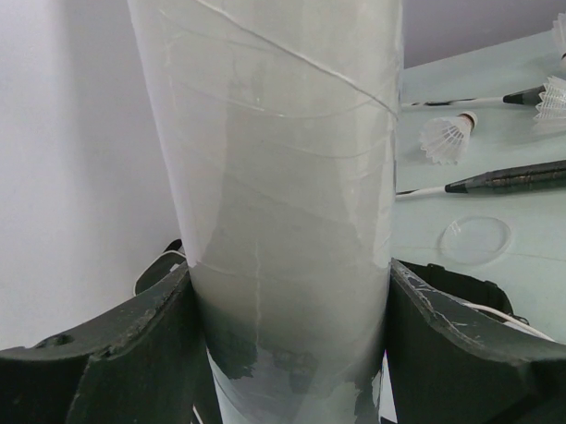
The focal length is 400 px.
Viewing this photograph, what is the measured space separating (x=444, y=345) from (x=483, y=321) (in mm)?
12

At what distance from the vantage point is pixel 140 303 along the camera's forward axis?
0.098 m

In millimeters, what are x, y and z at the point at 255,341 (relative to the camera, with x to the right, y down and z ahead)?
(-7, 35, 107)

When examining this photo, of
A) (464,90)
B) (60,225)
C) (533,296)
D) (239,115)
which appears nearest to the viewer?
(239,115)

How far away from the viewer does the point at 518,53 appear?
0.582m

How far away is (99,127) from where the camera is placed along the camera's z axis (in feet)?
2.185

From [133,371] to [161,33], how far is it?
2.56 inches

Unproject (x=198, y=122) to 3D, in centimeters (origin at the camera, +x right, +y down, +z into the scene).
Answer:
(-1.7, -1.8, 8.2)

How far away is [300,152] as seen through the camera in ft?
0.268

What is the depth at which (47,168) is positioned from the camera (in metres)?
0.621

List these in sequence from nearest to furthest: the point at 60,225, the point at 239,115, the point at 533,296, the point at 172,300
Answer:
1. the point at 239,115
2. the point at 172,300
3. the point at 533,296
4. the point at 60,225

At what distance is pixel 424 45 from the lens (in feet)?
2.581

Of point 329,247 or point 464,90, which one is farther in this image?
point 464,90

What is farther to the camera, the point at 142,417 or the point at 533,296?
the point at 533,296

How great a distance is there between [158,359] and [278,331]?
3.0 cm

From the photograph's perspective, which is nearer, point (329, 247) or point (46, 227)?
point (329, 247)

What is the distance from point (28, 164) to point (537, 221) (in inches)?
26.28

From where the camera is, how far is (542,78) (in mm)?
504

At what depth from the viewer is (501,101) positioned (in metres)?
0.506

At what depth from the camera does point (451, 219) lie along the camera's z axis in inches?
16.60

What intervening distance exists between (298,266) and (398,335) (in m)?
0.044

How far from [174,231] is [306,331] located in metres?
0.683

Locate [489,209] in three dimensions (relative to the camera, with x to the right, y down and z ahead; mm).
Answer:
(216, -3, 402)
